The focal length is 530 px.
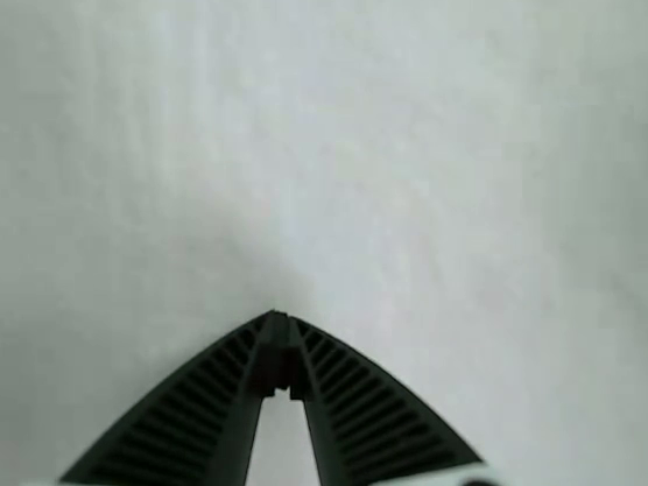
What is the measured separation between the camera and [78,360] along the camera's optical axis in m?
0.136

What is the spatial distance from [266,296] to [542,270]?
0.211ft

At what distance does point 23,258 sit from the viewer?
13.3 cm

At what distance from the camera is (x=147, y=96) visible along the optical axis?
4.85 inches

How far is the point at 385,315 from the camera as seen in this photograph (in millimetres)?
125

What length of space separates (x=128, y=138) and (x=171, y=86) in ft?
0.053

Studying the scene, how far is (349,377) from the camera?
0.332 feet

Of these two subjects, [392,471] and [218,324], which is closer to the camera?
[392,471]

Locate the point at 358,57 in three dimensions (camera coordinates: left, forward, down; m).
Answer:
(-0.008, 0.117, -0.041)

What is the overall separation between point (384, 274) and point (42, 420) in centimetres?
9.9

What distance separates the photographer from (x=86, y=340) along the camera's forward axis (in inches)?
5.30

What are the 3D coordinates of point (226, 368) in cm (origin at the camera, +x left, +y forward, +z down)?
(2.0, 10.6, 2.6)

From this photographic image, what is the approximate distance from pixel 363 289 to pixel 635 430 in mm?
71

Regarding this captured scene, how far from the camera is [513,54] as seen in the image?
11.3 centimetres

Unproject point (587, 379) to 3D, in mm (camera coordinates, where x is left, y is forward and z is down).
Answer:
(-61, 122, 32)

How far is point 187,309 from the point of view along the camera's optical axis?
0.429ft

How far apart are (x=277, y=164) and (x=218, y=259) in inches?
1.07

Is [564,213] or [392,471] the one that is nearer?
[392,471]

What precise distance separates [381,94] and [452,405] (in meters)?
0.075

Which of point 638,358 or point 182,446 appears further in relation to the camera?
point 638,358

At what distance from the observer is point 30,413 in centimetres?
13.9
